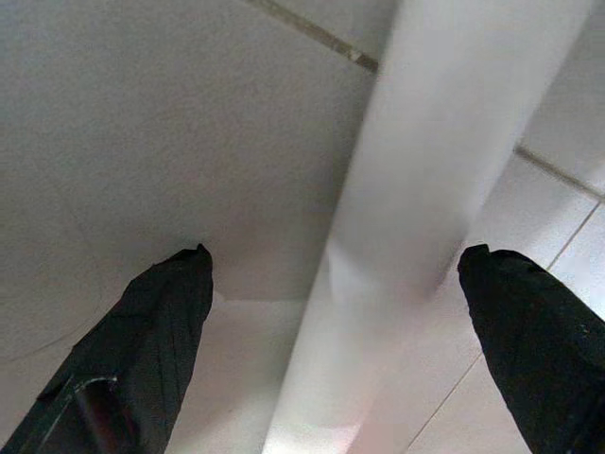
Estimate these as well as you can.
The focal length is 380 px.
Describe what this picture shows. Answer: A long, smooth, pale pole-like object runs diagonally between two black gripper fingers, with grey tiles behind it.
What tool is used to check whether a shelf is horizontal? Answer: A spirit level
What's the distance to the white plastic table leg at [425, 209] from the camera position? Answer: 0.08 m
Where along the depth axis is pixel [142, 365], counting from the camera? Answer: 0.06 m
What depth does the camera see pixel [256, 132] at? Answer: 0.08 m
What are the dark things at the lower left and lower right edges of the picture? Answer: They are the black fingers of the gripper.
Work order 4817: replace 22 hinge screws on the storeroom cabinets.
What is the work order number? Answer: The work order number is 4817.
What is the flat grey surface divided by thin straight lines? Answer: It looks like a tiled surface with grout lines.
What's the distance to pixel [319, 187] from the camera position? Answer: 0.09 m
